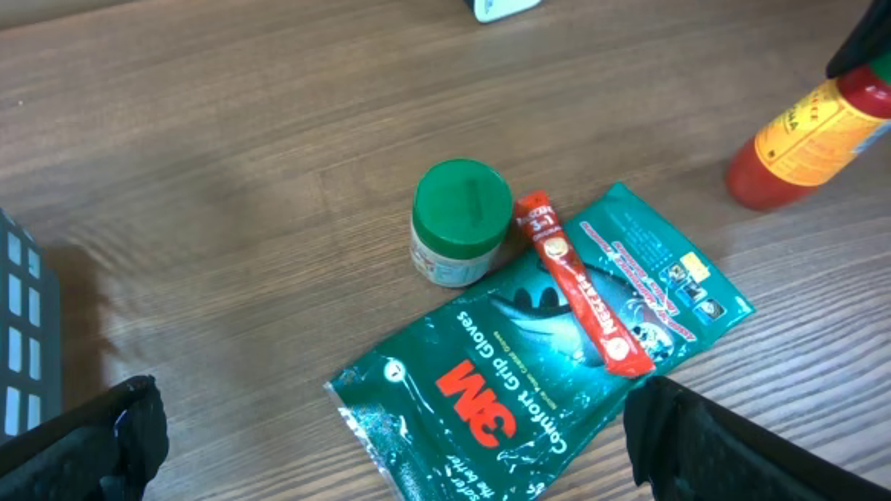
Do the gripper's fingertips sit more than 20 centimetres away from the bottle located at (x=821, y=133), measured in a straight line?
A: No
B: Yes
B
After the gripper moves 50 centimetres in its pointing direction, are the fingertips beyond the point level with the green lid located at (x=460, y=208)?
A: Yes
B: No
A
Is the claw hovering to the right of the green lid?
A: No
B: Yes
A
Considering the location of the bottle located at (x=821, y=133), what displacement along the camera's left/right, up/down and forward/back would the green pouch located at (x=482, y=396) need to reach it?
A: left: 22.9 centimetres; down: 17.8 centimetres; back: 0.4 centimetres
B: left: 22.9 centimetres; up: 17.8 centimetres; back: 0.4 centimetres
C: right: 22.9 centimetres; up: 17.8 centimetres; back: 0.4 centimetres
D: right: 22.9 centimetres; down: 17.8 centimetres; back: 0.4 centimetres
C
What vertical direction in the picture is the green lid from the green pouch, up or down?
A: up
B: down
A
